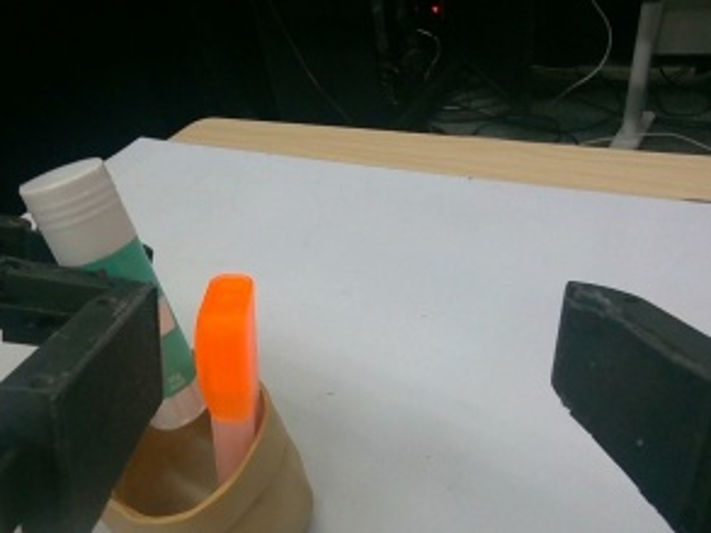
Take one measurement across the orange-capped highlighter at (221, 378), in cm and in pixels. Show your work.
Actual size ≈ 1.7 cm
Endpoints: (199, 380), (257, 377)
Apparent size = √((257 - 199)² + (380 - 377)²) = 58 px
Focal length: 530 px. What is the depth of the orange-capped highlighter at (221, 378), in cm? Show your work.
Distance = focal length × actual size / apparent size = 530 × 1.7 / 58 = 15.5 cm
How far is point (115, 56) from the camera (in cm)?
129.9
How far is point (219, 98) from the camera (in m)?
1.499
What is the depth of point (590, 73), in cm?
166.9
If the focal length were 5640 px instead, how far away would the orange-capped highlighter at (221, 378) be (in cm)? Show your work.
Distance = focal length × actual size / apparent size = 5640 × 1.7 / 58 = 165.3 cm
